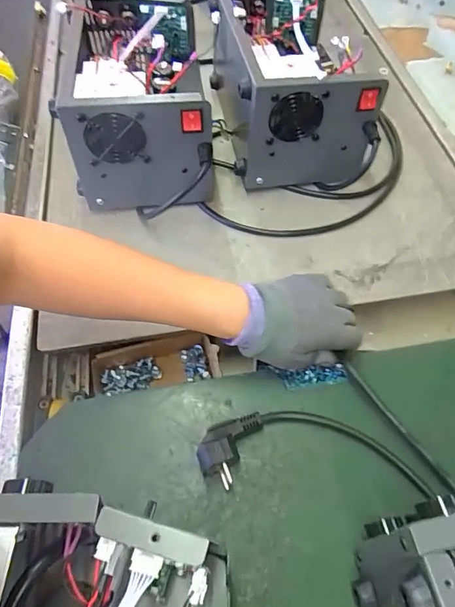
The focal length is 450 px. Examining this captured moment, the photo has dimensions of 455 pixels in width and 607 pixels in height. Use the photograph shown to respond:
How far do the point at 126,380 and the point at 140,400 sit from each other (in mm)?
92

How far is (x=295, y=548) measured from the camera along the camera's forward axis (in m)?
0.405

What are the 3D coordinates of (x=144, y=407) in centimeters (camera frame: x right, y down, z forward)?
(-8.3, 10.5, 47.0)

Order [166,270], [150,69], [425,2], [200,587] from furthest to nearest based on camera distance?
[425,2], [150,69], [166,270], [200,587]

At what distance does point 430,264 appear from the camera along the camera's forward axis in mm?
572

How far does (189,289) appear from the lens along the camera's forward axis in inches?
16.50

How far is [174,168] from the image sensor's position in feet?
1.828

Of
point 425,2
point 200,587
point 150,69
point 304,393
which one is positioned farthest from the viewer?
point 425,2

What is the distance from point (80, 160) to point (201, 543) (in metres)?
0.442

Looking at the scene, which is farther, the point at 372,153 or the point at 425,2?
the point at 425,2

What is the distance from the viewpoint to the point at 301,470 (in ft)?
1.430

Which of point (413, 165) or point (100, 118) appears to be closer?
point (100, 118)

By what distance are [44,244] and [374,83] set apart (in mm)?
418

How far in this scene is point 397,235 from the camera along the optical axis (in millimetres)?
591

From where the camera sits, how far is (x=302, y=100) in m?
0.515

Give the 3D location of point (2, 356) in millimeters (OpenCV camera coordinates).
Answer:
(-427, 97, 880)

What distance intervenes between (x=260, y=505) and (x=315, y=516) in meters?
0.050

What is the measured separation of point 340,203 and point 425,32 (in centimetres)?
54.0

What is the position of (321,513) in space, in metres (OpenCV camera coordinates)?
(0.086, 0.188, 0.417)

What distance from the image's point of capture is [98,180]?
1.845ft

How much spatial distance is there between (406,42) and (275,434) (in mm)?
862

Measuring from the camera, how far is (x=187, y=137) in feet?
1.708

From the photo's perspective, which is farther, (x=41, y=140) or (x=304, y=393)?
(x=41, y=140)
